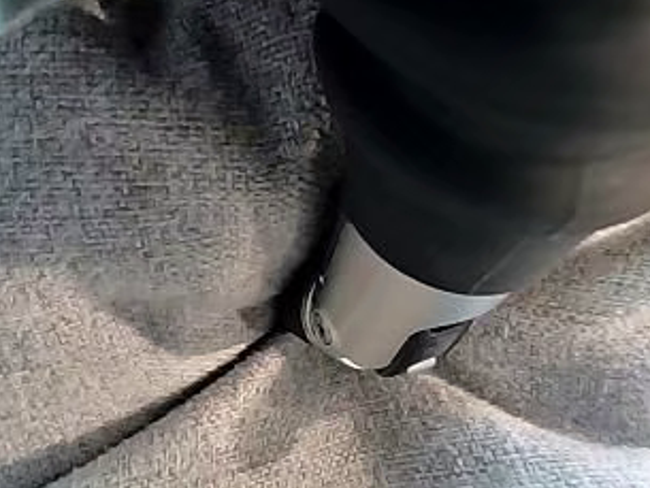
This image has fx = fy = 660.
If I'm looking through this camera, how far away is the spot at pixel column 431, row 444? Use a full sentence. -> The spot at pixel column 431, row 444 sits 10 centimetres from the camera.
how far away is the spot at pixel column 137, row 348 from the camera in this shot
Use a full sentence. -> The camera sees the spot at pixel column 137, row 348 at a depth of 8 centimetres.
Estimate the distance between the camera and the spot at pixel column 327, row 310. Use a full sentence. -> The distance between the camera and the spot at pixel column 327, row 310 comes out to 9 centimetres.
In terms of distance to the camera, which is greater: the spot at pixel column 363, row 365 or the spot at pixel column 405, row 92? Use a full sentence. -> Between the spot at pixel column 363, row 365 and the spot at pixel column 405, row 92, the greater distance from the camera belongs to the spot at pixel column 363, row 365.
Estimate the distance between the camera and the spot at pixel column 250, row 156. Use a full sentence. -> The camera depth at the spot at pixel column 250, row 156 is 7 centimetres.
